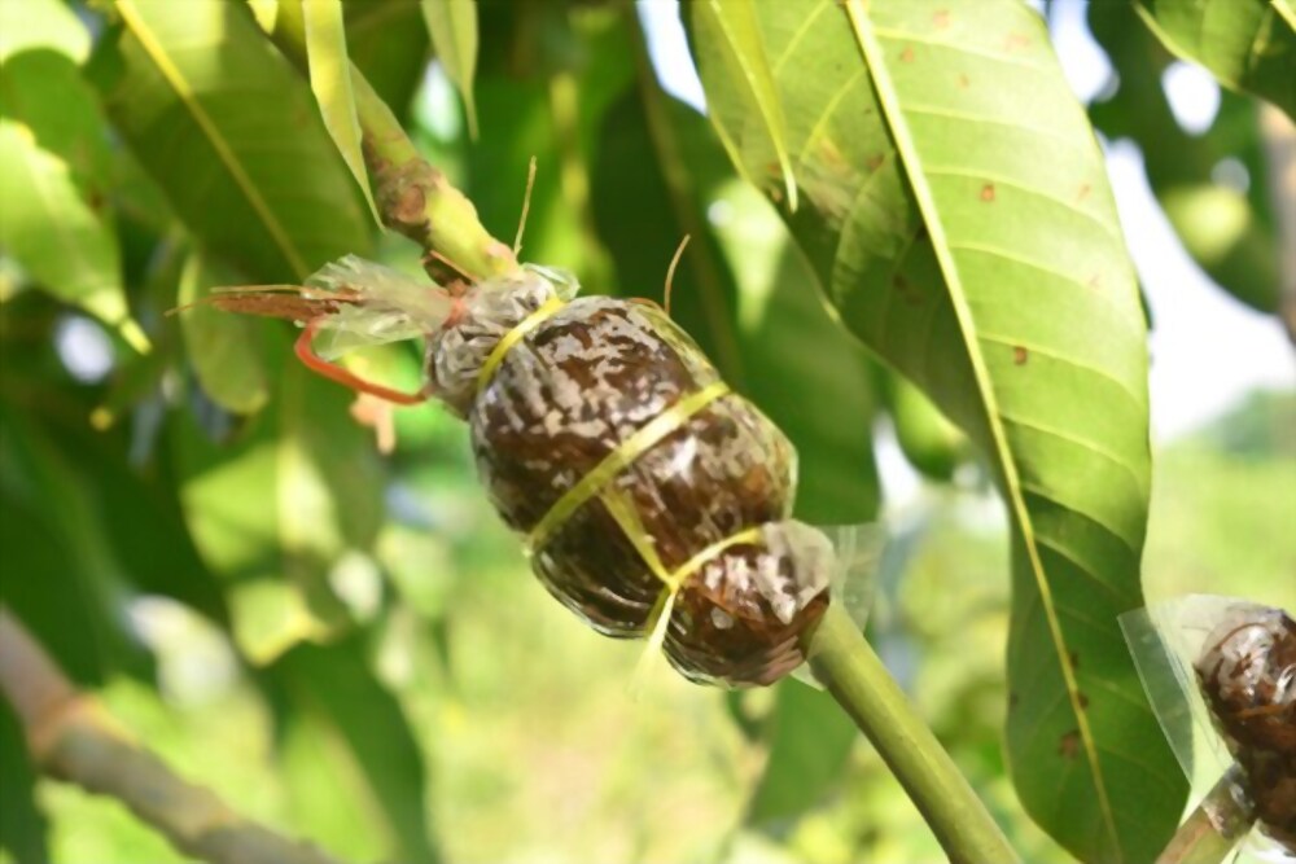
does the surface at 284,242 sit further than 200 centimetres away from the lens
nope
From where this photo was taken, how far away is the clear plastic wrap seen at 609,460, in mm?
590 millimetres
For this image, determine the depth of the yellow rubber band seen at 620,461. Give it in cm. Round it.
59 centimetres
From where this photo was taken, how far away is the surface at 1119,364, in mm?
731 millimetres
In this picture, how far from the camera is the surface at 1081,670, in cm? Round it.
73 centimetres
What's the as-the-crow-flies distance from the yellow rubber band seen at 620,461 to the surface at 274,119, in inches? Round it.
11 inches
